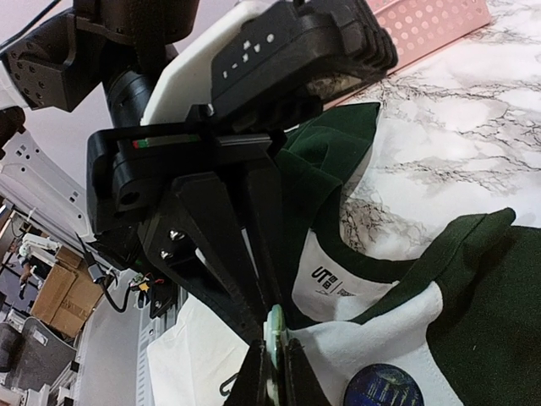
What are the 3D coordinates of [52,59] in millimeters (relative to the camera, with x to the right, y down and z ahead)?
(-135, -88, 127)

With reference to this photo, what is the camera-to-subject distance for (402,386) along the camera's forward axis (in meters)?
0.118

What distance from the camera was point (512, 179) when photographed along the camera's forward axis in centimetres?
14.9

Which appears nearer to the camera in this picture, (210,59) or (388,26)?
(210,59)

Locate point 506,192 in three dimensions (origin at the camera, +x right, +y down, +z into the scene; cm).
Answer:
(15.8, -0.6, 14.9)

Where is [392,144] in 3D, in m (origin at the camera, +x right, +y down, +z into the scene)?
(0.116, -0.055, 0.258)

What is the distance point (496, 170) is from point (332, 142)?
15.3 cm

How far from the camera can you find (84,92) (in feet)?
0.520

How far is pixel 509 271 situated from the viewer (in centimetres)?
12.4

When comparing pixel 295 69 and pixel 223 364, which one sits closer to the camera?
pixel 295 69

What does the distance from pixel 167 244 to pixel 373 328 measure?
10.5 centimetres

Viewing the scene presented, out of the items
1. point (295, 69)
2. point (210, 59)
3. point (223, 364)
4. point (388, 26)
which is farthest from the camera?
point (388, 26)

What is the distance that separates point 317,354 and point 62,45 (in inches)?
9.01

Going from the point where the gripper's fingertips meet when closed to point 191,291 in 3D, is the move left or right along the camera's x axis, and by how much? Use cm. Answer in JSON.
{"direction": "left", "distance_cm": 4.0}

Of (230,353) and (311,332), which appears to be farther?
(230,353)

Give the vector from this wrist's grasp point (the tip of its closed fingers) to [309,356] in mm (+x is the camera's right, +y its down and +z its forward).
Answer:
(16, 18, 26)

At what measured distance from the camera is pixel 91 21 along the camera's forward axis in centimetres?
11.5

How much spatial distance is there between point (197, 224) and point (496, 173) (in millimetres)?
198

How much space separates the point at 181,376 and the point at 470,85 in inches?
17.08

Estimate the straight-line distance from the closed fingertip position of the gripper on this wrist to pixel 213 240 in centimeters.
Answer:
4.6

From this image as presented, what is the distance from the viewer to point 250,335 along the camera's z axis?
0.115 m

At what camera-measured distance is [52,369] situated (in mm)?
1018

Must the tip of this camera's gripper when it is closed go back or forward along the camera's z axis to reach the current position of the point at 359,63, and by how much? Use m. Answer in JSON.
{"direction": "back", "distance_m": 0.026}

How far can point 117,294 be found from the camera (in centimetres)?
62.0

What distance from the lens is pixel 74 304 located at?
2.257ft

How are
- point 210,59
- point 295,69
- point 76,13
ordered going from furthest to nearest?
point 76,13 > point 210,59 > point 295,69

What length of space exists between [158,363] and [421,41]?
515 mm
